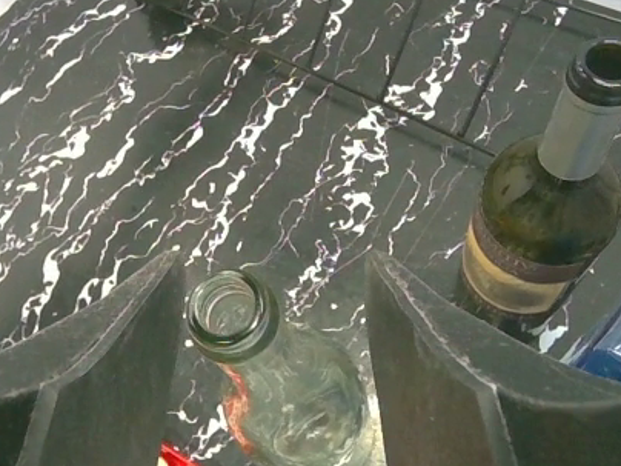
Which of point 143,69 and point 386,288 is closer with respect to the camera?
point 386,288

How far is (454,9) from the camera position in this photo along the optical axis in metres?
0.63

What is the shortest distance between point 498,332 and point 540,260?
0.825 feet

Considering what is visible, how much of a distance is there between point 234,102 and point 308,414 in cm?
38.6

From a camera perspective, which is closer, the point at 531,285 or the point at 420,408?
the point at 420,408

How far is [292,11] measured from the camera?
66.0 centimetres

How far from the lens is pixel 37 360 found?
81mm

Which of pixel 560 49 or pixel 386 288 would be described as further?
pixel 560 49

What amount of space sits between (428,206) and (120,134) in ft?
1.05

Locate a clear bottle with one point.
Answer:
(282, 403)

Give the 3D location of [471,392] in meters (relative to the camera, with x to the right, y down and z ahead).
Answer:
(0.018, 0.018, 0.071)

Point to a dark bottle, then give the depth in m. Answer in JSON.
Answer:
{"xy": [547, 211], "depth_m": 0.307}

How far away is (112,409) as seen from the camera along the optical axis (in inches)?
3.49

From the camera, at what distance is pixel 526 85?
1.906ft

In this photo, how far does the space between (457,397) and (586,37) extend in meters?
0.62

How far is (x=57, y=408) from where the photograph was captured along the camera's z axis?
66mm

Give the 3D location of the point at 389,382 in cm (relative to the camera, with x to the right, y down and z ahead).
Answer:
(1.5, 2.9, 12.1)

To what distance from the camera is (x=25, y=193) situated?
0.60m

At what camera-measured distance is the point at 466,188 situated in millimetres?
542
